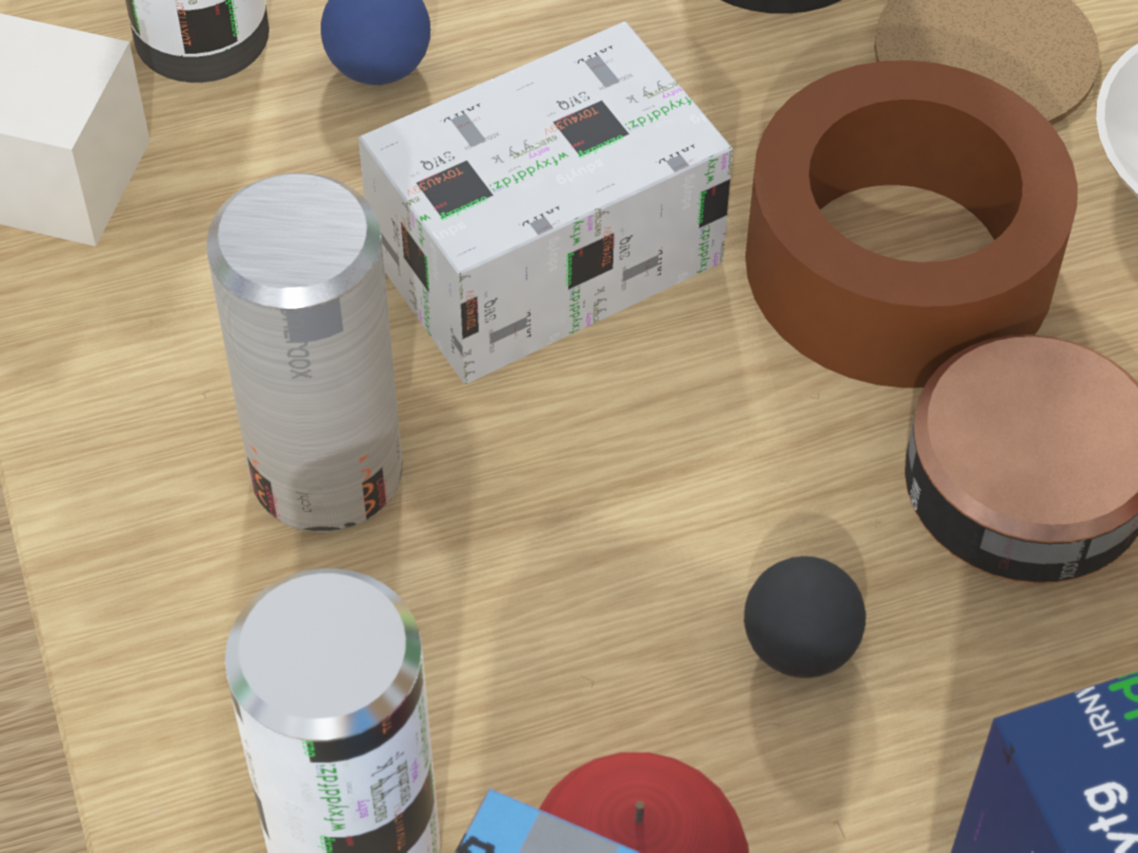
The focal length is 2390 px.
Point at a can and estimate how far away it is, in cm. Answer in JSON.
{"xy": [335, 716], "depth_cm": 63.2}
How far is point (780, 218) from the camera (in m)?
0.842
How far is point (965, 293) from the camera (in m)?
0.823
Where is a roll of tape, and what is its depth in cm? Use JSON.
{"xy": [924, 149], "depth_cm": 89.5}
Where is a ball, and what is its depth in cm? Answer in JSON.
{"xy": [376, 38], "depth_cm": 90.9}
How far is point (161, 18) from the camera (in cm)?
91.5
